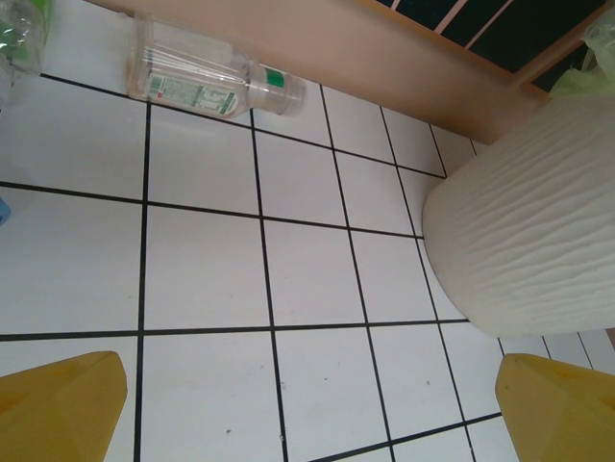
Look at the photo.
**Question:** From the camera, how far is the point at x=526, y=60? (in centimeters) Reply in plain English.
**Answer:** Along the camera's viewing axis, the point at x=526, y=60 is 50.9 cm out.

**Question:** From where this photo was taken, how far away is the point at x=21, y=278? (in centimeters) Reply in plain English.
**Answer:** The estimated depth of the point at x=21, y=278 from the camera is 23.3 cm.

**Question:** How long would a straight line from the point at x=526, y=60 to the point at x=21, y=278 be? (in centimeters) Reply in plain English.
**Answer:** The vector from the point at x=526, y=60 to the point at x=21, y=278 has a length of 60.8 cm.

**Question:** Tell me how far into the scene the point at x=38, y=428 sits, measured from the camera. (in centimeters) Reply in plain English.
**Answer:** As far as I can tell, the point at x=38, y=428 is 6.7 cm from the camera.

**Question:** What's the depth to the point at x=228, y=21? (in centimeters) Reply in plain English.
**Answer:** The estimated depth of the point at x=228, y=21 from the camera is 38.7 cm.

